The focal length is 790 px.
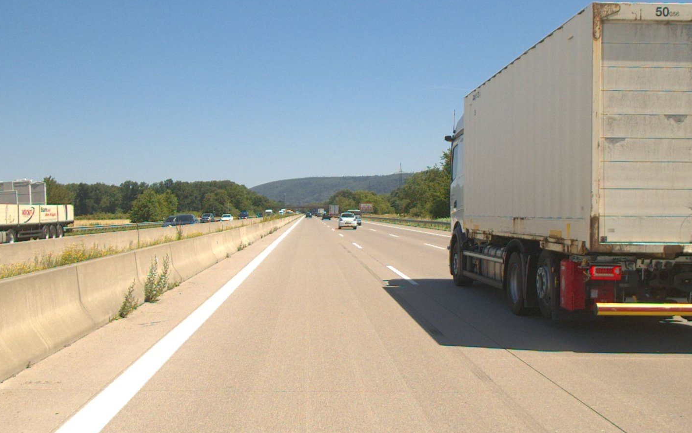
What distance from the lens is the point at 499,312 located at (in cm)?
1237

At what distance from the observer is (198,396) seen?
258 inches

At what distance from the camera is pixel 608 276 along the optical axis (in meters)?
8.93

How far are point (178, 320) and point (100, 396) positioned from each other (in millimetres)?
4581

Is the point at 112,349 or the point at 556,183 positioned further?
the point at 556,183

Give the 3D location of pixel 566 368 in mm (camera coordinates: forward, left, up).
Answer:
(7907, -2196, -1443)

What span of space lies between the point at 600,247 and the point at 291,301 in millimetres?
6137

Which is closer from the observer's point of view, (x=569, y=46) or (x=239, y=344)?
(x=239, y=344)

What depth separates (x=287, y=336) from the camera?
32.1 ft

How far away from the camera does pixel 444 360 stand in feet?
27.3

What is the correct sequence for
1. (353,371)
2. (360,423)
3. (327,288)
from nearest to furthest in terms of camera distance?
(360,423) < (353,371) < (327,288)

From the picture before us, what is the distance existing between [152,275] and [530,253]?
6.63 meters

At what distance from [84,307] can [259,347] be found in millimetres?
2658

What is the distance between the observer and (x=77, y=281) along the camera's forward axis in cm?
1002

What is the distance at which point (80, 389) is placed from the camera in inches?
263

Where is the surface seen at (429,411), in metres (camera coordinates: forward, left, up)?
(6.15, -0.65, -1.44)

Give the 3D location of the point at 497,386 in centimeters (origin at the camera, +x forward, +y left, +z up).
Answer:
(710, -136, -145)

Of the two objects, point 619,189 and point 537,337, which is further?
point 537,337

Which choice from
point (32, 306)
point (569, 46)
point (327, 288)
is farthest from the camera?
point (327, 288)

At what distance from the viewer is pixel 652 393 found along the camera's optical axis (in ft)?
22.7

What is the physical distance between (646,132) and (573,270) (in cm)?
261

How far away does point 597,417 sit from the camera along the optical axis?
6048mm

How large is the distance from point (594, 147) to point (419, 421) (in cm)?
455
